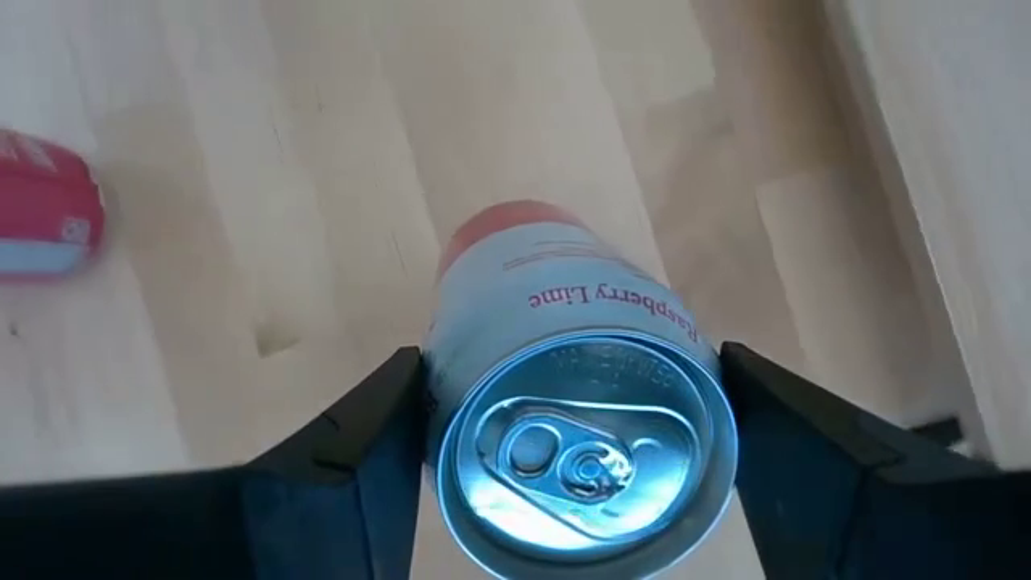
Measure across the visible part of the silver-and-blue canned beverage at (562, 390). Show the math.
Physical span ≈ 5.0 cm
Opposite edges: (431, 392), (721, 388)
Span in pixels = √((721 - 431)² + (392 - 388)²) = 290 px
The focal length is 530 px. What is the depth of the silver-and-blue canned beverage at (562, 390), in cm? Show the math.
Depth = focal length · physical span / span in pixels = 530 · 5.0 / 290 = 9.1 cm
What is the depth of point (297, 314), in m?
0.24
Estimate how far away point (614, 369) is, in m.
0.09
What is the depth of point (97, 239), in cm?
23.4
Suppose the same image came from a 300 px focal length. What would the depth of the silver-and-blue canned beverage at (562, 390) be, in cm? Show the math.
Depth = focal length · physical span / span in pixels = 300 · 5.0 / 290 = 5.2 cm
